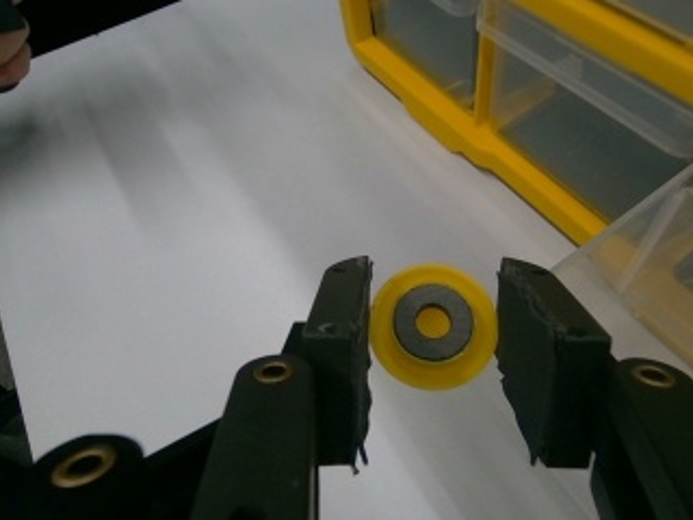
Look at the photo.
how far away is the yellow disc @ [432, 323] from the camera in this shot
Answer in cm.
8.9cm.
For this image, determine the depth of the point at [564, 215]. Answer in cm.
23.5cm.
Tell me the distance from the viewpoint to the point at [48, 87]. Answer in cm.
41.1cm.
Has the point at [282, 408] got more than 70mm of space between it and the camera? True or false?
False.
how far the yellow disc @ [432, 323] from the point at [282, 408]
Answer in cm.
4.5cm.
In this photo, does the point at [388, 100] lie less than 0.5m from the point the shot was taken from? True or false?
True.
